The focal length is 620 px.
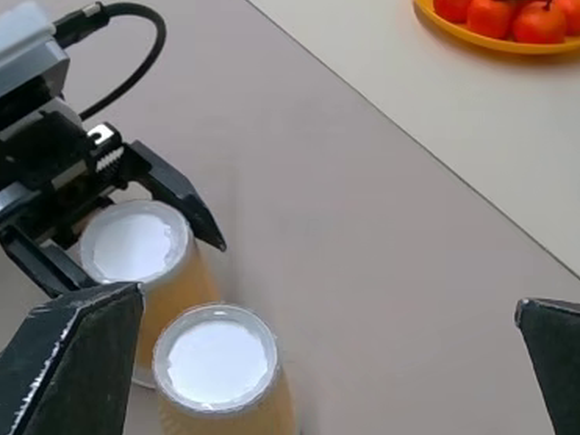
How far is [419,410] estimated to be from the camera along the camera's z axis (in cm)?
31.9

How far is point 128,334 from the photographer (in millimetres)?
95

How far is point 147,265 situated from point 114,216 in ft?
0.112

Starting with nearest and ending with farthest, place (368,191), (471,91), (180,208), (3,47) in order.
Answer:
(3,47) < (180,208) < (368,191) < (471,91)

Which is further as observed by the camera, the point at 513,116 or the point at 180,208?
the point at 513,116

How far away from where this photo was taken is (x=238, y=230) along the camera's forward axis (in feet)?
1.322

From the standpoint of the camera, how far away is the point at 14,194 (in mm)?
289

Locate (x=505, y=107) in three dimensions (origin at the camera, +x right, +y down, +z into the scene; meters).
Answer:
(0.170, -0.087, 0.498)

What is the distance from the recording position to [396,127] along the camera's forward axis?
481mm

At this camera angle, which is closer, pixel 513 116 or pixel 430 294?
pixel 430 294

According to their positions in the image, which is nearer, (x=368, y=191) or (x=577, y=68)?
(x=368, y=191)

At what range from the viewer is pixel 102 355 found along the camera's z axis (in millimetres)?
80

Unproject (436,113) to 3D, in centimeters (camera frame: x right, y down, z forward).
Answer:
(11.5, -8.1, 49.3)

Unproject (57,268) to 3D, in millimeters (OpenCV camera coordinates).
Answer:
(-105, 23, 276)

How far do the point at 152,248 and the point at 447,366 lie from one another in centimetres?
17.4

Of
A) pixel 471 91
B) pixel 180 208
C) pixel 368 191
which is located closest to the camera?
pixel 180 208

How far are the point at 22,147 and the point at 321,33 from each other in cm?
34.1

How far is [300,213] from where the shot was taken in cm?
41.6

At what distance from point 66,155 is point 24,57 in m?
0.059

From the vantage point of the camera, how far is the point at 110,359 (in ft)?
0.274

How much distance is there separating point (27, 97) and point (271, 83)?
0.901ft

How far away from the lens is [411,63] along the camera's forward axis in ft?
1.763
